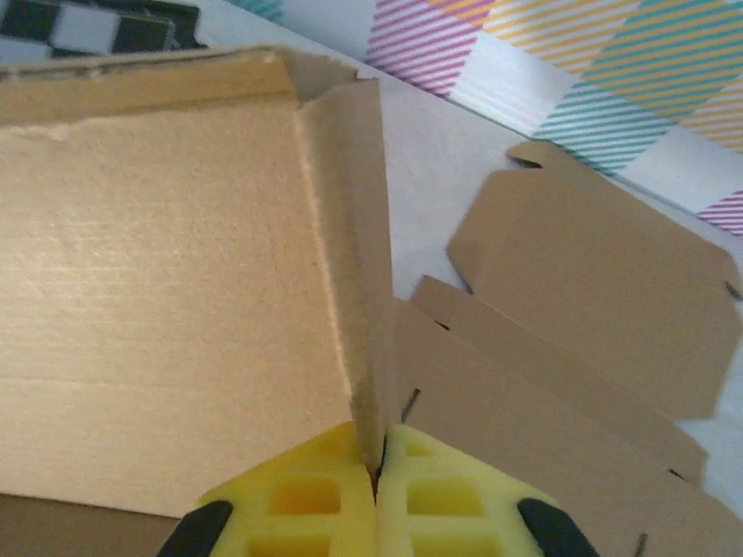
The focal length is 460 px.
EE-frame delta to the black-and-white checkerboard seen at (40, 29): 25 cm to the left, 9 cm up, 32 cm forward
left or right from the fingertips to the brown cardboard box seen at (514, 348): right
the brown cardboard box seen at (514, 348) offset from the gripper tips along pointing direction: 23 cm
